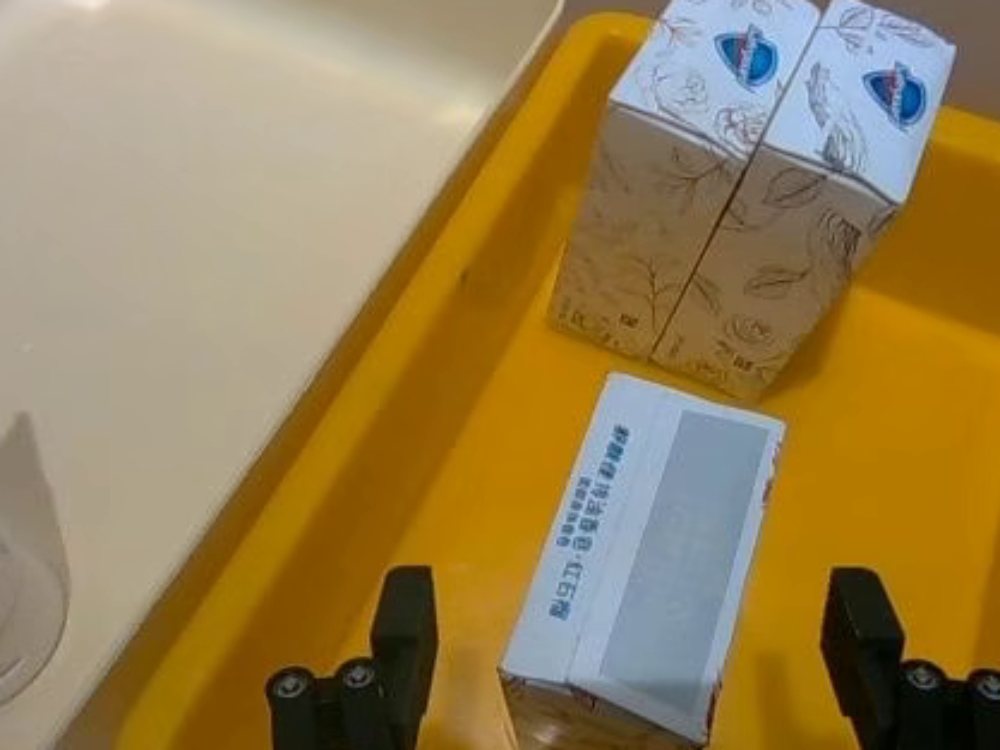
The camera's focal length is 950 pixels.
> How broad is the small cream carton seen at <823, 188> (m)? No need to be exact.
Around 0.03 meters
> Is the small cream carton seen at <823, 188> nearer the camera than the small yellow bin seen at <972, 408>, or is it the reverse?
The small cream carton
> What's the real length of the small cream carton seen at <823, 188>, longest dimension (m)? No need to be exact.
Around 0.11 meters
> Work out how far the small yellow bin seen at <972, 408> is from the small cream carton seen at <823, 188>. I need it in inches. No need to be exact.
Around 5 inches
